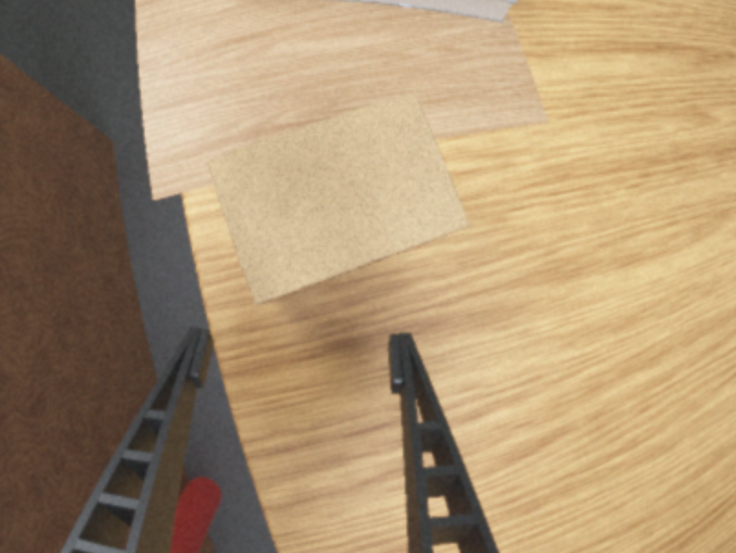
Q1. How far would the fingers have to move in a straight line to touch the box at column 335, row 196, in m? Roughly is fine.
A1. 0.09m

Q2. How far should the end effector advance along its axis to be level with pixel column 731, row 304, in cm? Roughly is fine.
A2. 13cm

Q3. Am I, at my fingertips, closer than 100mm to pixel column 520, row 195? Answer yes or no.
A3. no

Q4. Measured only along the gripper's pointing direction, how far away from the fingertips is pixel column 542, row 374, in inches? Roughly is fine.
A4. 3in

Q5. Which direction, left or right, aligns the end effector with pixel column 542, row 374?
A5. right

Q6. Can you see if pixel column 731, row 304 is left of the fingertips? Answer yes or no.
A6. no

